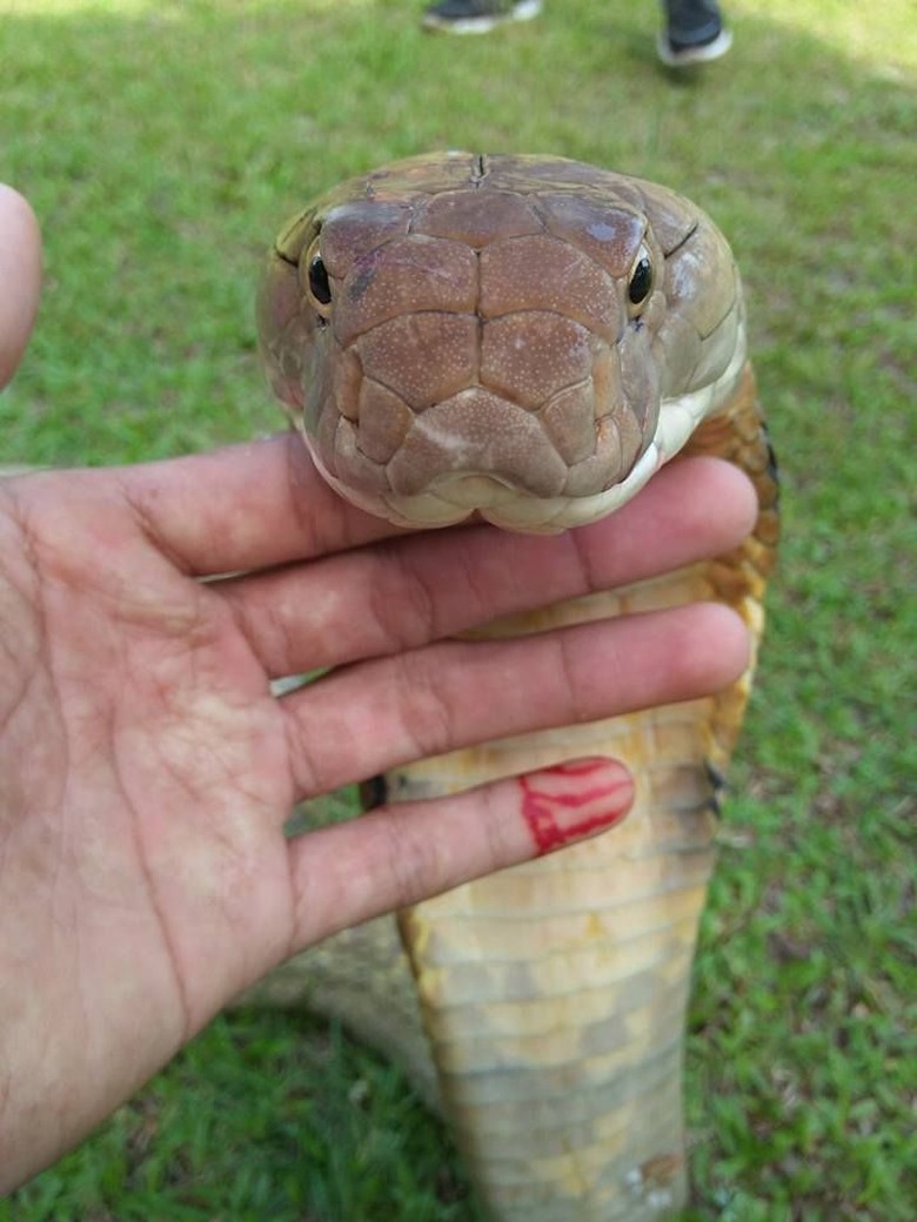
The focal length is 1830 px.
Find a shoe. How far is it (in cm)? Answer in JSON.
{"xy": [693, 51], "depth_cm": 266.2}
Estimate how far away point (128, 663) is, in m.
1.055
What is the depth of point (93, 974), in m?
0.946
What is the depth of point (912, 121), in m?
2.548
